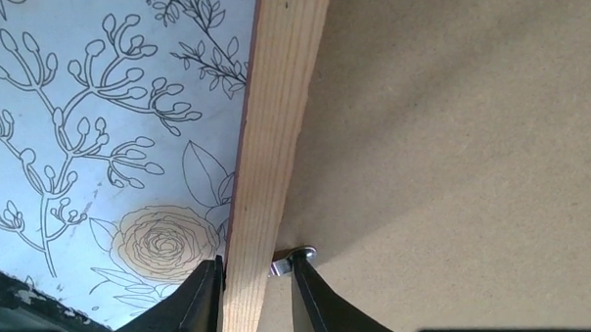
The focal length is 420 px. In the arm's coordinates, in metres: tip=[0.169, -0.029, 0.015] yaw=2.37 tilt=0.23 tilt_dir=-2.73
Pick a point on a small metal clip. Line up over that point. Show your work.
Small metal clip: at (306, 252)
Spot straight below the gripper: (258, 263)
Gap right in the image ≈ 0.018 m
Gap up in the image ≈ 0.003 m
Image right, in the arm's axes = (cos(yaw), sin(yaw)) = (cos(2.37), sin(2.37)) = (-0.717, 0.697)
Image up, in the arm's axes = (-sin(yaw), cos(yaw)) = (-0.697, -0.717)
Move = gap right × image right + gap up × image up = 0.018 × (-0.717, 0.697) + 0.003 × (-0.697, -0.717) = (-0.015, 0.010) m
Target = tip + move = (0.169, -0.029) + (-0.015, 0.010) = (0.154, -0.019) m
Length of the move = √((-0.015)² + 0.010²) = 0.018 m
Already lined up (within 0.02 m)? 0.018 < 0.02, so yes
